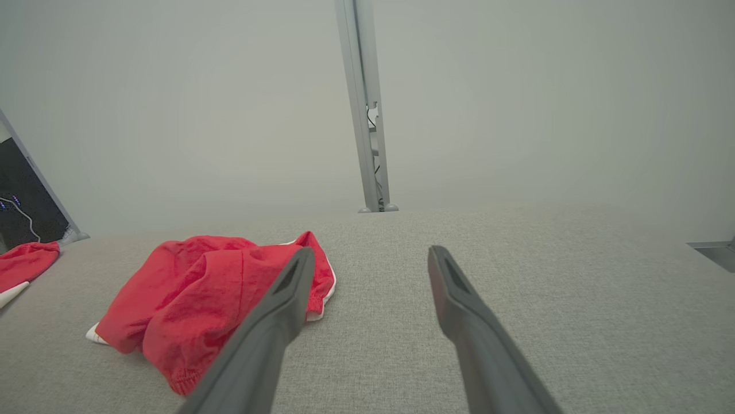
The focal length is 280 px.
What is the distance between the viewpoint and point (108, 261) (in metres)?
0.43

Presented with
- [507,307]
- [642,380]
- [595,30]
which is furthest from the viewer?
[595,30]

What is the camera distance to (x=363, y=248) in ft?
1.20

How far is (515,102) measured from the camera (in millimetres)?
625

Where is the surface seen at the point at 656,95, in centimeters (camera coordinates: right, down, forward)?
(62.1, -28.4, 57.7)

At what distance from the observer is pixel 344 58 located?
2.033 ft

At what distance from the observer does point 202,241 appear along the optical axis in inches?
10.01

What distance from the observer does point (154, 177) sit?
2.592ft

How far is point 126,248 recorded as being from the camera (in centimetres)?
47.0

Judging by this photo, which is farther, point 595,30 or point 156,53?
point 156,53

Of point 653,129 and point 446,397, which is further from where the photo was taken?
point 653,129

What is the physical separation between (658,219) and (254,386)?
101.3cm

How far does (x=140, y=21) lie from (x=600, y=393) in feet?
3.19

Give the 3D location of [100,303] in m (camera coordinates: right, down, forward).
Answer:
(-0.318, 0.091, 0.325)

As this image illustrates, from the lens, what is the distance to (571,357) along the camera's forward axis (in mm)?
205

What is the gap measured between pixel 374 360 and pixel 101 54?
924 mm

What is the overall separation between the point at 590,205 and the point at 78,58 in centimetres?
112.8

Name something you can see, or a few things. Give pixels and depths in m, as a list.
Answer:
- garment (212, 299): 0.209 m
